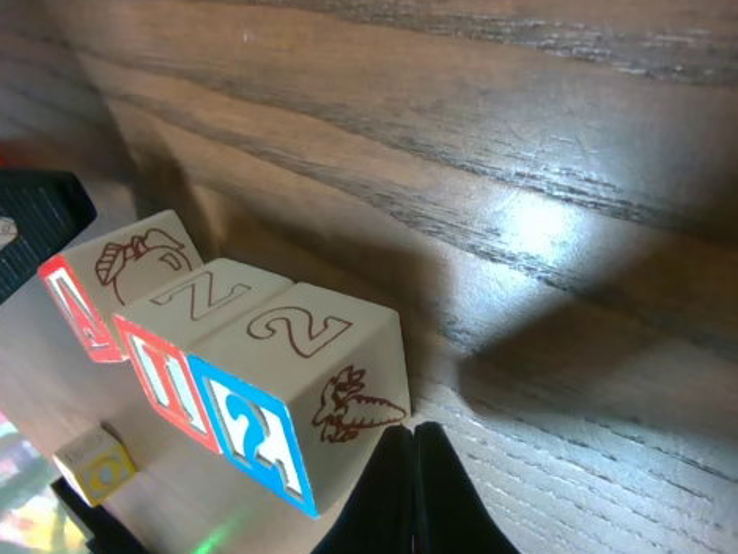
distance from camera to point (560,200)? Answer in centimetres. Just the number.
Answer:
6.7
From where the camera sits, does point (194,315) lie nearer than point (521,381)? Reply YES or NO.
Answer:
NO
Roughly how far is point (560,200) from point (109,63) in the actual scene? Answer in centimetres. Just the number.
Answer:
11.3
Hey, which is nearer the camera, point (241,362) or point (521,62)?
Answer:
point (521,62)
